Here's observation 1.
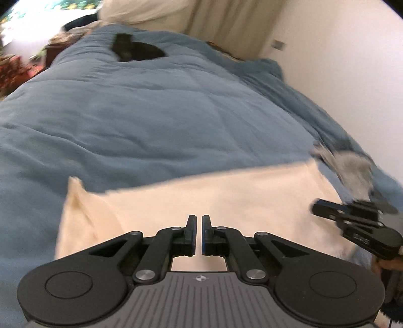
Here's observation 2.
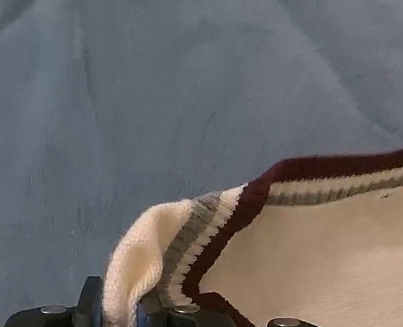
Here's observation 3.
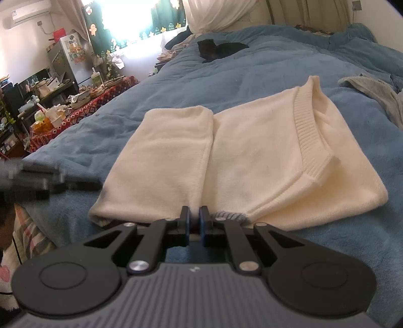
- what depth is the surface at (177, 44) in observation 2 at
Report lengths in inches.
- About 10.9 inches
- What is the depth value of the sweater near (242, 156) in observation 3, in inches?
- About 6.5 inches
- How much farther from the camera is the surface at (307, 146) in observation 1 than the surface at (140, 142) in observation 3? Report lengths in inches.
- 7.9 inches
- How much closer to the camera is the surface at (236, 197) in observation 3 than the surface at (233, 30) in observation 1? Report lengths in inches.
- 48.8 inches
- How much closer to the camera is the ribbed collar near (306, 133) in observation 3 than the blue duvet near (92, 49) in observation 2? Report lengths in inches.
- 5.0 inches
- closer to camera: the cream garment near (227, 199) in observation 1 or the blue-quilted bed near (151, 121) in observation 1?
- The cream garment
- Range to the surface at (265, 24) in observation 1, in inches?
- About 52.7 inches
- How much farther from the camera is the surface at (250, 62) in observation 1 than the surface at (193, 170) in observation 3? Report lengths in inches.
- 46.6 inches
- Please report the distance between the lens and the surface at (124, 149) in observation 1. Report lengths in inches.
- About 10.9 inches
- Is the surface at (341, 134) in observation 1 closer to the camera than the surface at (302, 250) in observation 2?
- Nope
